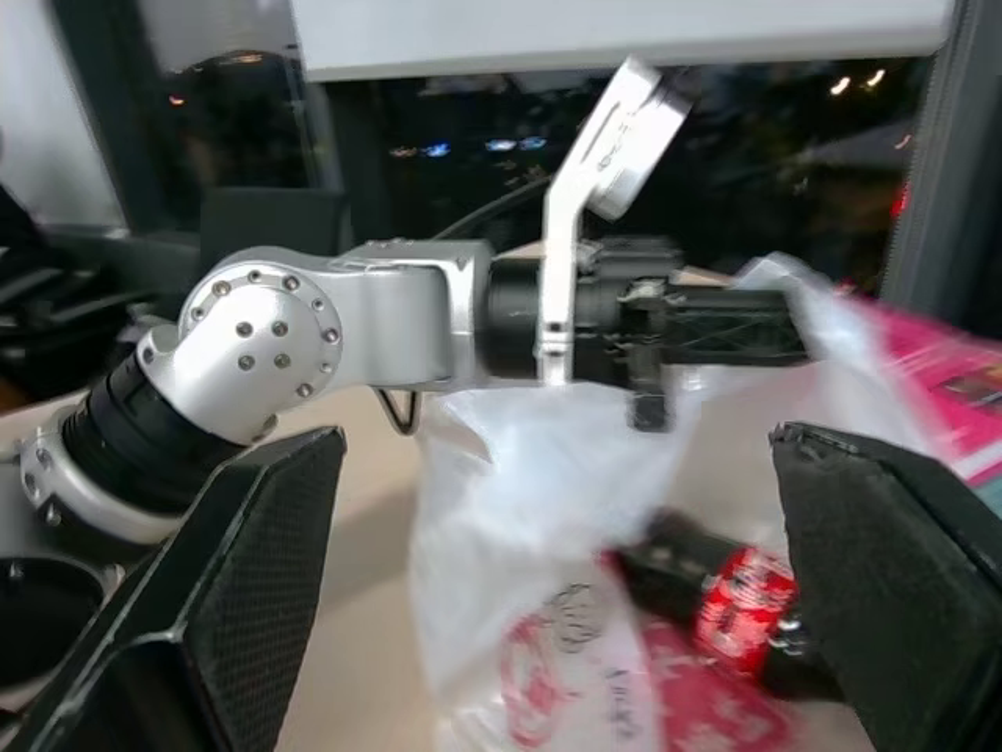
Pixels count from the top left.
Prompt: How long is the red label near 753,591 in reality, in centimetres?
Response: 5.1 cm.

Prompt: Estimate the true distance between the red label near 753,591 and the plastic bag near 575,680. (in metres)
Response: 0.088 m.

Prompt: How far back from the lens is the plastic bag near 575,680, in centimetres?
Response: 27.5 cm.

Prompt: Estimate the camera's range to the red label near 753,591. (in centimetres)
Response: 26.2 cm.

